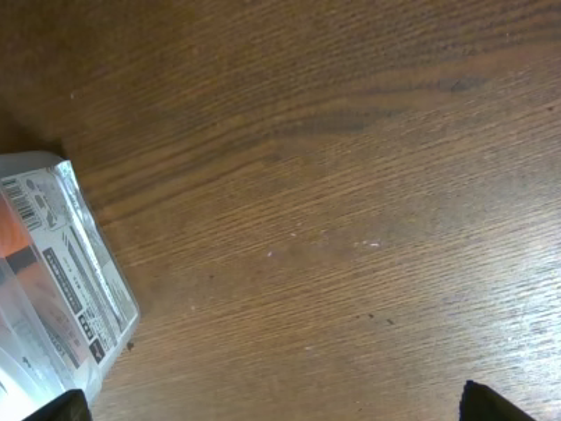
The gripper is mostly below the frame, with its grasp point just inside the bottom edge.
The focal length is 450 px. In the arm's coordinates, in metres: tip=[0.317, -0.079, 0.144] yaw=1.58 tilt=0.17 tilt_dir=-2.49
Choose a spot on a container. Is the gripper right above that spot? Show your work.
Container: at (31, 343)
Going straight down, the gripper lands at: (288, 230)
Offset right in the picture ≈ -0.092 m
Offset up in the picture ≈ -0.023 m
Picture right, in the arm's axes = (cos(yaw), sin(yaw)) = (cos(1.58), sin(1.58)) = (-0.009, 1.000)
Picture up, in the arm's axes = (-sin(yaw), cos(yaw)) = (-1.000, -0.009)
Move = offset right × picture right + offset up × picture up = -0.092 × (-0.009, 1.000) + (-0.023) × (-1.000, -0.009) = (0.024, -0.092) m
Goal = tip + move = (0.317, -0.079) + (0.024, -0.092) = (0.341, -0.171) m
Distance to move = √(0.024² + (-0.092)²) = 0.095 m
Lined up (within 0.02 m)? 0.095 ≥ 0.02, so no
